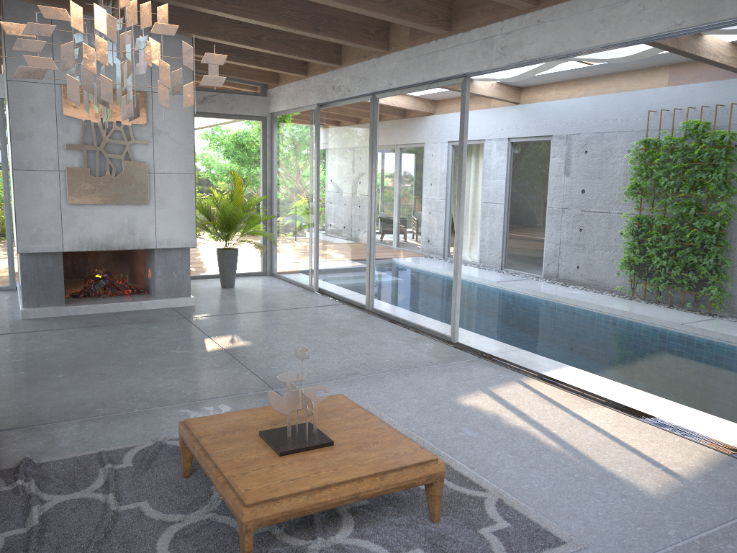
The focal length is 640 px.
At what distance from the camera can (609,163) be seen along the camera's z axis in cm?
990

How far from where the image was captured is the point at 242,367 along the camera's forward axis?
5757 mm

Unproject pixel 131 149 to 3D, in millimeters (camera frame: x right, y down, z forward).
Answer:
(-2870, -1537, 7725)

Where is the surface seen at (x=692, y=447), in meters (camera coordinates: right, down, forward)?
(2.15, 1.13, 4.23)

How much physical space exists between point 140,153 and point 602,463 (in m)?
6.30

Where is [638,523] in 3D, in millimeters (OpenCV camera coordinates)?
(1385, 1267, 3271)

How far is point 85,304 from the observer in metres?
7.79

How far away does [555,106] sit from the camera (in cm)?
1079

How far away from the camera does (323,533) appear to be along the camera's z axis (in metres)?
3.09

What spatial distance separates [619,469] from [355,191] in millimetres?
5401

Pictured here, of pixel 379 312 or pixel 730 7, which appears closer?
pixel 730 7

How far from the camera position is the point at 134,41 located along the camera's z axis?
7572 millimetres

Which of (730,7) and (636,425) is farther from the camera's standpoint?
(636,425)

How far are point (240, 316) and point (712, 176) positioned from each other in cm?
626

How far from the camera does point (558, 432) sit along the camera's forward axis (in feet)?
14.6

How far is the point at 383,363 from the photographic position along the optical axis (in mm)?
5966

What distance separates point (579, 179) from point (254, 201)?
5.30 metres

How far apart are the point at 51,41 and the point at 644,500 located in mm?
7339

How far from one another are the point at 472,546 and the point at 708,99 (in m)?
7.68

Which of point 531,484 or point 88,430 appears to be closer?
point 531,484

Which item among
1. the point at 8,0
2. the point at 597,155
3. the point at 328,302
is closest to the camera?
the point at 8,0

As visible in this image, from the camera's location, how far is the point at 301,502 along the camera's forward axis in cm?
279

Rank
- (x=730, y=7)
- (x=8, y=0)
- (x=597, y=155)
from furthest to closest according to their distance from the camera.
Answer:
(x=597, y=155) > (x=8, y=0) > (x=730, y=7)
